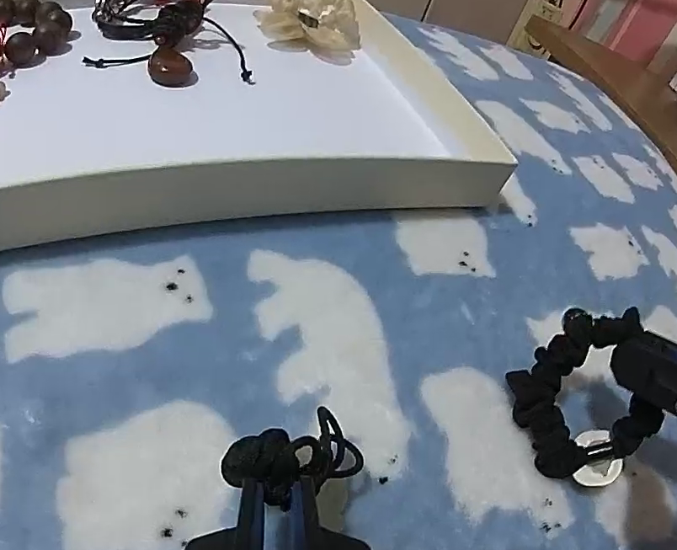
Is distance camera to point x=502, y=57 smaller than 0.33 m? no
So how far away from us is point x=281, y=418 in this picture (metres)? 0.166 m
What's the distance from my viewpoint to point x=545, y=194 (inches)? 12.4 in
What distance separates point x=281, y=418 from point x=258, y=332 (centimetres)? 3.4 cm
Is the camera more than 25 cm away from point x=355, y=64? yes
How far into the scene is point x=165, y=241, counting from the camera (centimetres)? 19.7 cm
